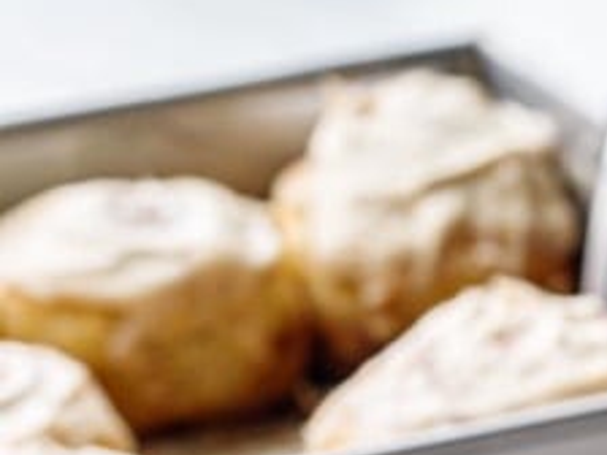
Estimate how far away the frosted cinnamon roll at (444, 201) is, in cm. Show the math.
Opposite edges: (284, 242), (560, 141)
Real span ~ 7.2 cm
Span in pixels = sqrt((560 - 284)**2 + (242 - 141)**2) = 294 px
Focal length ~ 6030 px
Depth = focal length * real span / span in pixels = 6030 * 7.2 / 294 = 147.7 cm
